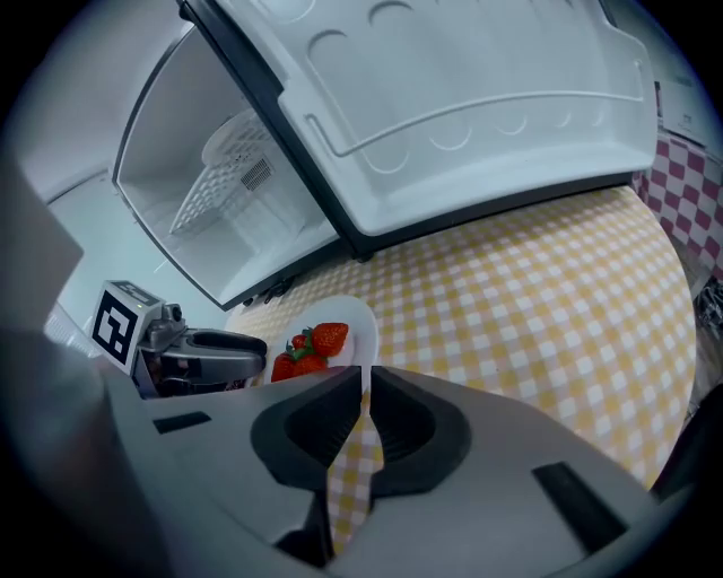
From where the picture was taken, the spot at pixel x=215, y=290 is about 35.1 cm away.
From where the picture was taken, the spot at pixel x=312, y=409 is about 6.1 cm away.
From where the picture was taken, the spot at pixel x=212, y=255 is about 36.4 cm away.
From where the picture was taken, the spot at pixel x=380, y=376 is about 9.1 cm away.
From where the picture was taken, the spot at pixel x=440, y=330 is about 13.0 cm away.
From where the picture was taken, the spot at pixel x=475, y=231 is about 18.0 cm away.
